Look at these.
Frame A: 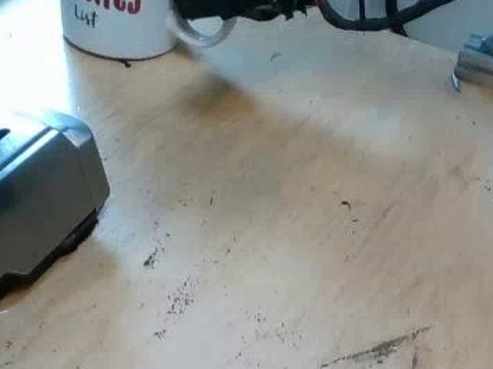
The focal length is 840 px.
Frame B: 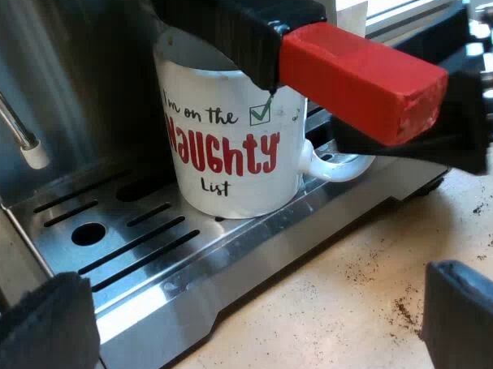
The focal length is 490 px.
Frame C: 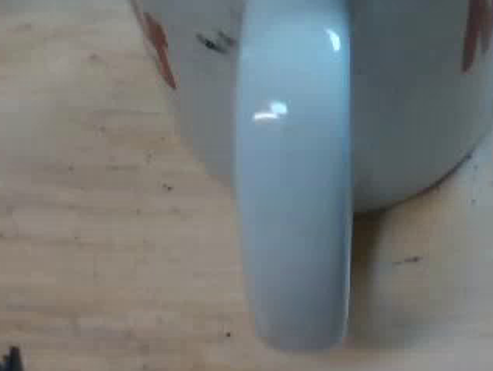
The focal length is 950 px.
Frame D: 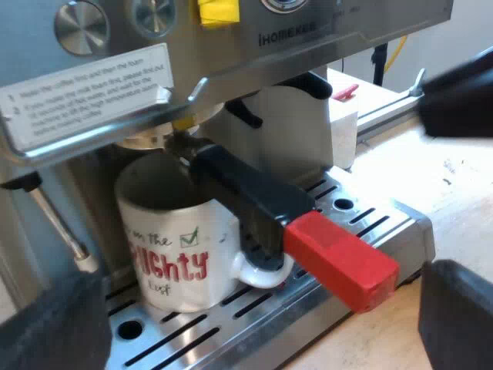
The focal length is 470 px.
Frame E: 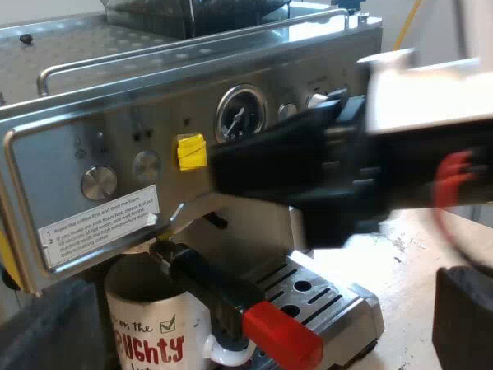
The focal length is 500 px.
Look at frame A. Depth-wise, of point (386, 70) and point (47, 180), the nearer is point (47, 180).
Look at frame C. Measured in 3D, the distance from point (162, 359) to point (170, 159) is 0.05 meters.
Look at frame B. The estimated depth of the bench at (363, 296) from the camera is 0.31 meters.
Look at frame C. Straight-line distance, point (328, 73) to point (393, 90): 0.04 meters.
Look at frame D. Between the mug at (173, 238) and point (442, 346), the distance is 0.21 meters.
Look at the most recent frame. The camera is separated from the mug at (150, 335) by 0.38 meters.
